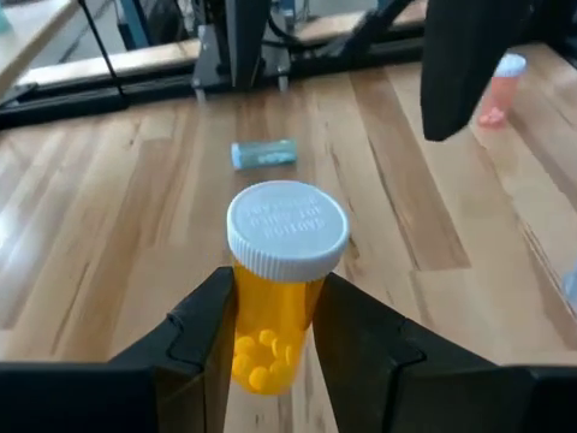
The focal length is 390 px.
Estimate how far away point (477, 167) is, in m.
0.349
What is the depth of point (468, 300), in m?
0.268
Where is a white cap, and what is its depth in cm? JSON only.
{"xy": [285, 220], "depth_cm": 8.6}
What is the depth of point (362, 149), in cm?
39.6
